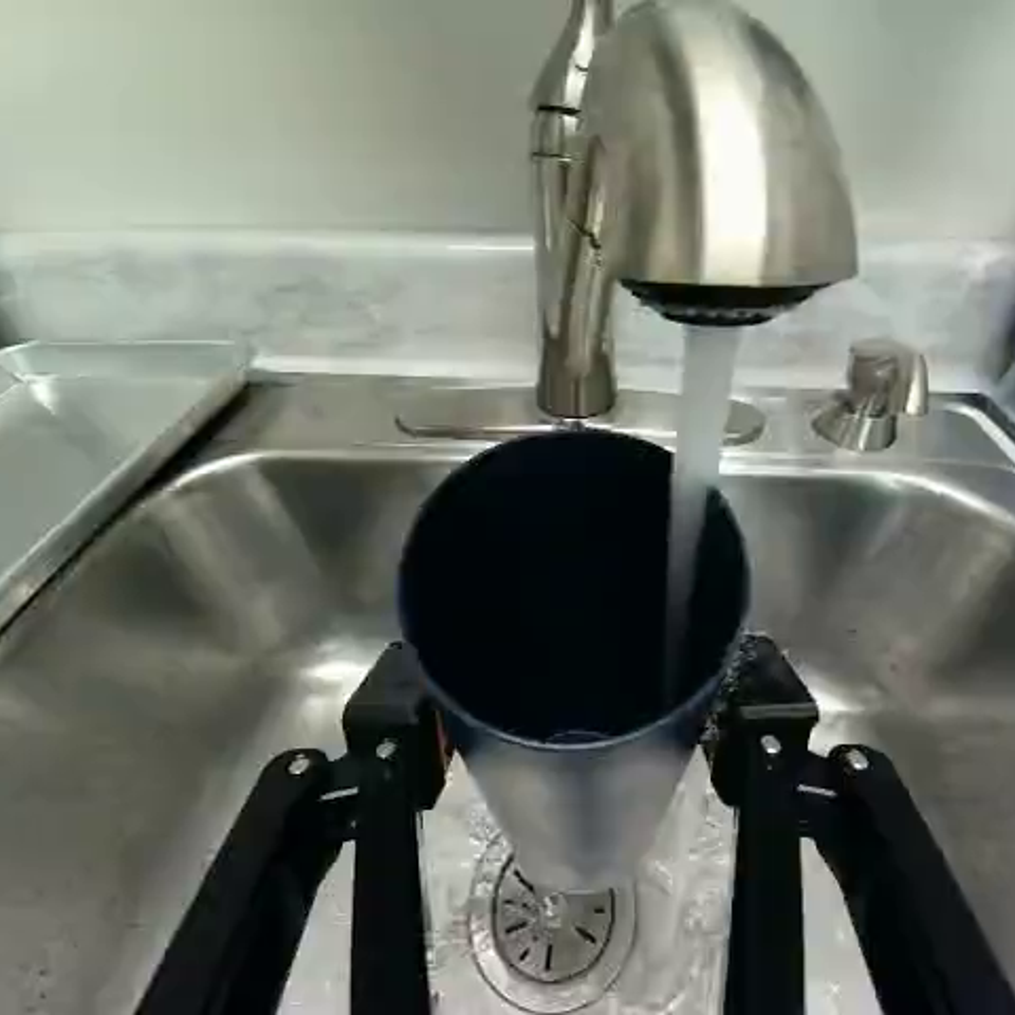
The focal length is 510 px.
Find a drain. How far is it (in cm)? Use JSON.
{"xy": [550, 952], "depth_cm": 32.8}
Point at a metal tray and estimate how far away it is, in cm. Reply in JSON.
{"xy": [7, 466], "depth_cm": 33.4}
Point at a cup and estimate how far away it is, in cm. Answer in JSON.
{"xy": [533, 571], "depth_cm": 16.7}
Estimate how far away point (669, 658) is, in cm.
17.0
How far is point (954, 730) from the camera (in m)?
0.32
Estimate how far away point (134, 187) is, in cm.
37.1
